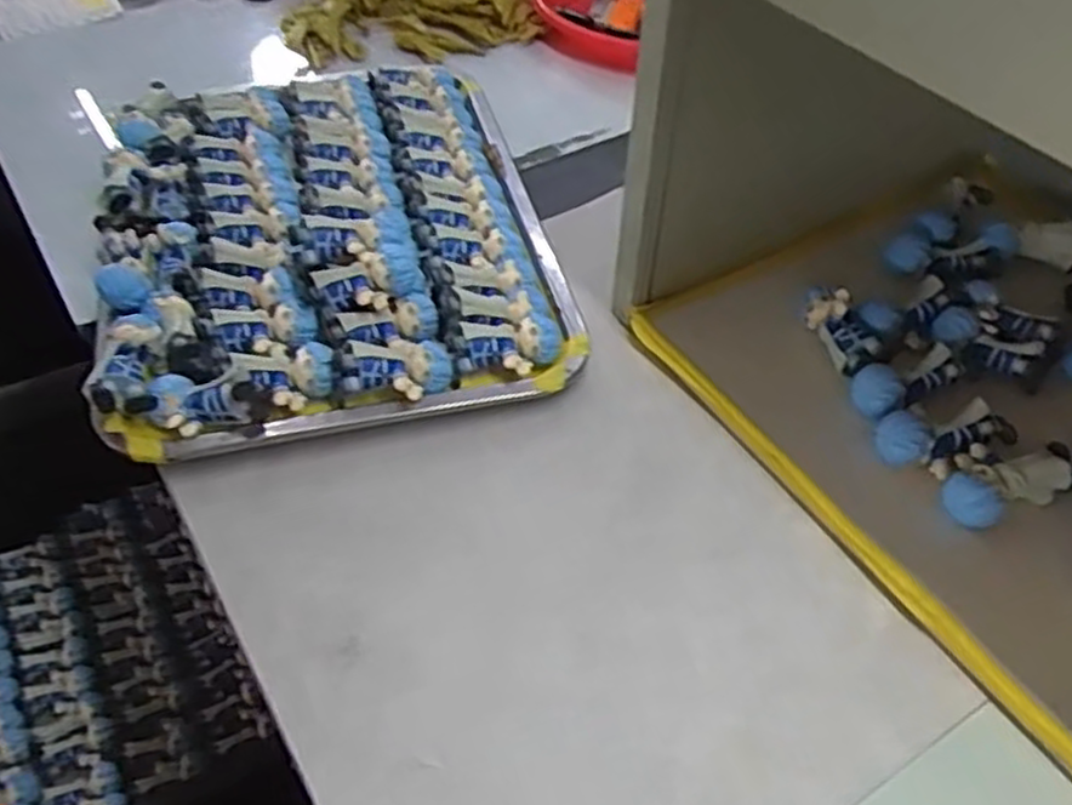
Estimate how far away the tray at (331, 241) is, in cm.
55.5
